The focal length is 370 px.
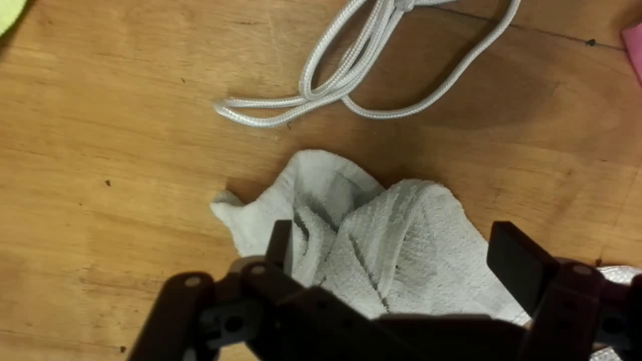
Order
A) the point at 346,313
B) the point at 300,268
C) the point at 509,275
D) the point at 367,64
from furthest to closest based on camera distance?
the point at 300,268
the point at 367,64
the point at 509,275
the point at 346,313

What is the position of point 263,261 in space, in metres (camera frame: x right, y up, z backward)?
(-0.019, -0.025, -0.119)

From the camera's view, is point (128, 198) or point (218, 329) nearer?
point (218, 329)

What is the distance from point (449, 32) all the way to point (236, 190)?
18.7 cm

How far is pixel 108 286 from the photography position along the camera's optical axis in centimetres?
30.1

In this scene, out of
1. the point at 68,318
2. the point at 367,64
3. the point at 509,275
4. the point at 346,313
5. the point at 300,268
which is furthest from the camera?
the point at 68,318

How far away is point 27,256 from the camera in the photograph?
294 millimetres

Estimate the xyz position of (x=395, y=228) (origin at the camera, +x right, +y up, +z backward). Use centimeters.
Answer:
(5.1, -3.2, -25.7)

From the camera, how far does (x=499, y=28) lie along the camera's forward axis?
9.56 inches

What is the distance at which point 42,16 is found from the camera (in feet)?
0.798

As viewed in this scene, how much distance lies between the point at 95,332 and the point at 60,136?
0.549ft

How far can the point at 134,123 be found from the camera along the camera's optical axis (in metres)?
0.264

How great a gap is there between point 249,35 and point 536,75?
200 mm

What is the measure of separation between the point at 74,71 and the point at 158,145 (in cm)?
7.3

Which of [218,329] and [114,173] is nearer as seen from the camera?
[218,329]

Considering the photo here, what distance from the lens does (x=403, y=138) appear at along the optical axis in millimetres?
268

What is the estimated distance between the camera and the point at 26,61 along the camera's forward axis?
0.251m

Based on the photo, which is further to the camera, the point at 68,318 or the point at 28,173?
the point at 68,318

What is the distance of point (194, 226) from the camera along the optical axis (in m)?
0.287

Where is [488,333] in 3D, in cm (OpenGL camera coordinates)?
(4.1, -3.7, -9.1)

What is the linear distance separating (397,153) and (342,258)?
0.286ft

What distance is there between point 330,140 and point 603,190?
0.697 feet

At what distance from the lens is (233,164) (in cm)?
27.3
